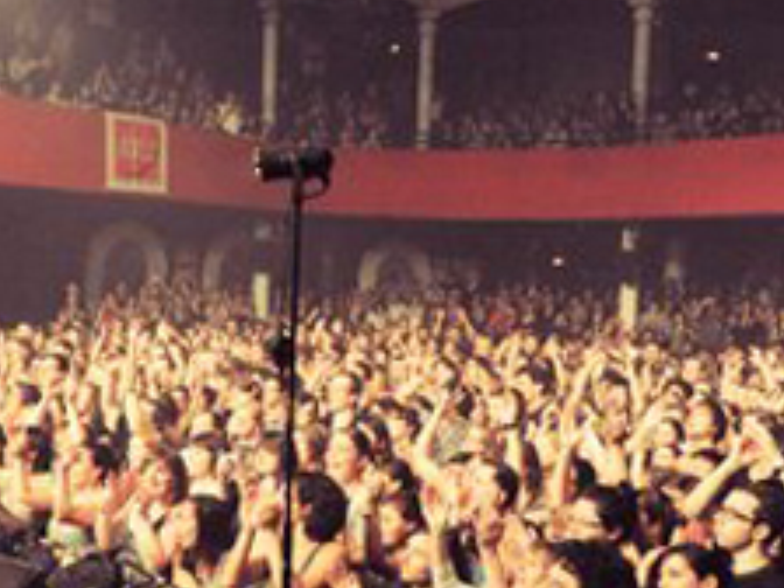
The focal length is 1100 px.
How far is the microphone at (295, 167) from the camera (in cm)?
255.4
